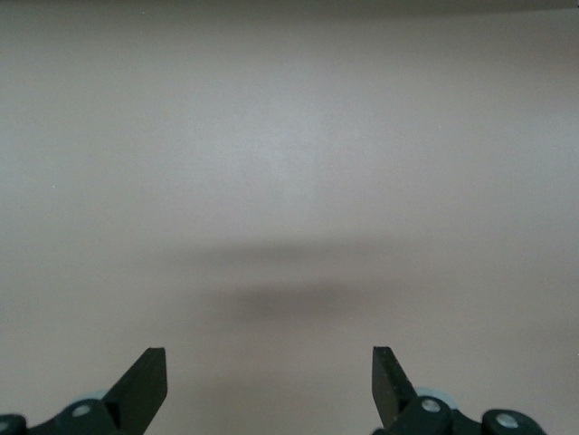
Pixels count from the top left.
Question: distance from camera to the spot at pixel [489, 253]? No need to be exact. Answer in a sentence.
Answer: I'd estimate 53 centimetres.

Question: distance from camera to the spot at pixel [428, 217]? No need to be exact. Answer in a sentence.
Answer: I'd estimate 52 centimetres.

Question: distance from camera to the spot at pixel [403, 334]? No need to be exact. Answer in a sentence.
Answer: I'd estimate 54 centimetres.

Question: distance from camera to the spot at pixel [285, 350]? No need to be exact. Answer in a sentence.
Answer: I'd estimate 54 centimetres.

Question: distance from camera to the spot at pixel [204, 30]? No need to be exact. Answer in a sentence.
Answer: I'd estimate 48 centimetres.

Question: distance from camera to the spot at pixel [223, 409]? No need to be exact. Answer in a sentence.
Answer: I'd estimate 55 centimetres.

